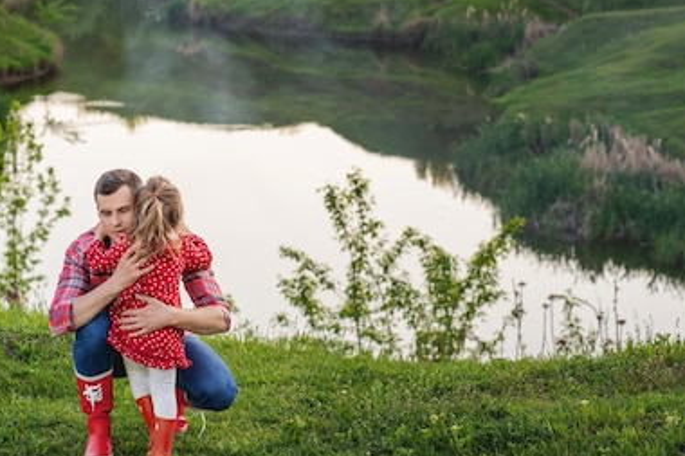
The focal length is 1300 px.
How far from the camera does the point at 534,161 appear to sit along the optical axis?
99.2 ft

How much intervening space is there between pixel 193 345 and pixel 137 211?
1231 mm

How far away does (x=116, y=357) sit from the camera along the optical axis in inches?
360

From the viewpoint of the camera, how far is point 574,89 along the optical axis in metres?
37.8

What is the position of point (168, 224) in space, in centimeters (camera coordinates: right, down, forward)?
(-115, -2, 855)

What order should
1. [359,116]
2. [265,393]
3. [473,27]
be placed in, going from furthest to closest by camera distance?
[473,27] > [359,116] > [265,393]

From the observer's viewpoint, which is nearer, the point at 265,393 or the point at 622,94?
the point at 265,393

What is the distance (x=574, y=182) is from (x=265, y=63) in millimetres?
24185

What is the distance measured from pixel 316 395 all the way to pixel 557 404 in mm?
2060

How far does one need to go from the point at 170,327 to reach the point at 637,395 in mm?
3797

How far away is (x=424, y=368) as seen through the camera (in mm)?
11972

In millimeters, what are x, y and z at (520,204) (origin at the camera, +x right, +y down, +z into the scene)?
(3914, -520, 28914)

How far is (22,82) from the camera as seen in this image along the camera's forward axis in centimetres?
4502

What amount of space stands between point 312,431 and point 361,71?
132ft

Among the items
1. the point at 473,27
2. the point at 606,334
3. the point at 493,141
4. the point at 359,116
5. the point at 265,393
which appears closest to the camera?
the point at 265,393

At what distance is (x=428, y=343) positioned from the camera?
1683 centimetres

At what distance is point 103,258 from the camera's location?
28.7 ft

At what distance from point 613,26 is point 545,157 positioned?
15638 millimetres

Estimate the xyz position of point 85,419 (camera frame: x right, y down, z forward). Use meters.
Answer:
(-1.97, 1.47, 9.89)

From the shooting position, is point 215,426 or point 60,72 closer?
point 215,426

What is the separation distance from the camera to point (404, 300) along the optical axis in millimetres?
17153

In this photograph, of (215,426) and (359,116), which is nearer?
(215,426)

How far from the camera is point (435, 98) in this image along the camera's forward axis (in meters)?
43.7
